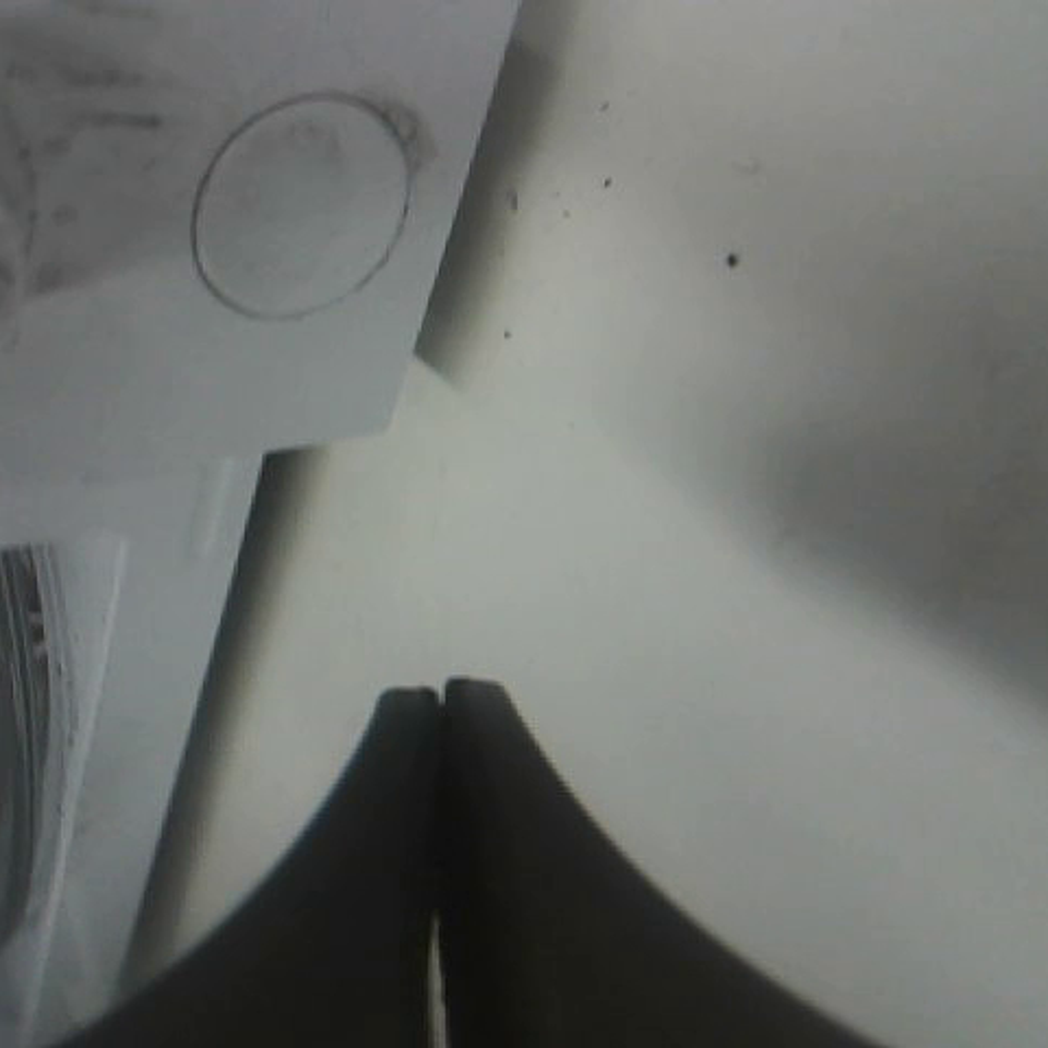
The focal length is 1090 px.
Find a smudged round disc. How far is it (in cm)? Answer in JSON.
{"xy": [306, 208], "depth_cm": 15.8}
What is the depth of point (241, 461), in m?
0.19
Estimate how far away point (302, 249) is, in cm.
16.3
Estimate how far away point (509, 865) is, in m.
0.08
